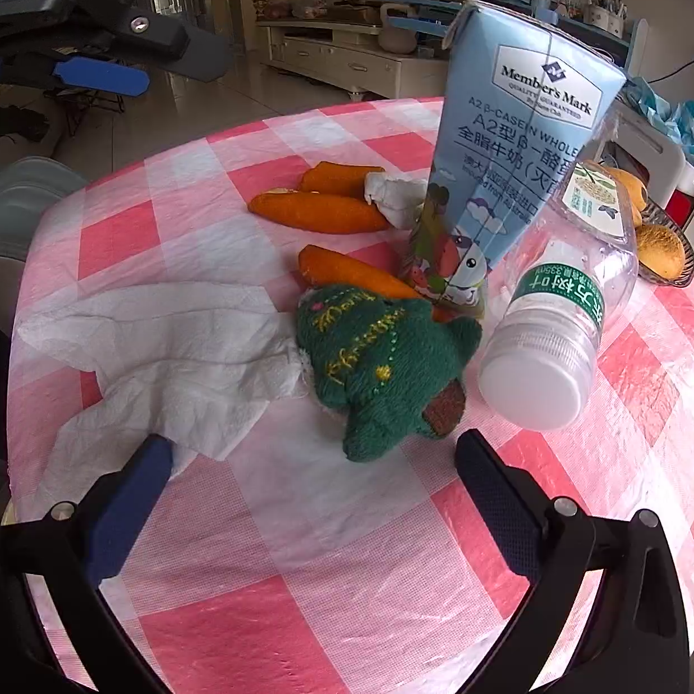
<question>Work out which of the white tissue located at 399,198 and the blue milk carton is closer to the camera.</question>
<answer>The blue milk carton</answer>
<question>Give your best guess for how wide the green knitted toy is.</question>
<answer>0.051 m</answer>
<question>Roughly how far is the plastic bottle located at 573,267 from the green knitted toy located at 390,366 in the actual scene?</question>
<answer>0.076 m</answer>
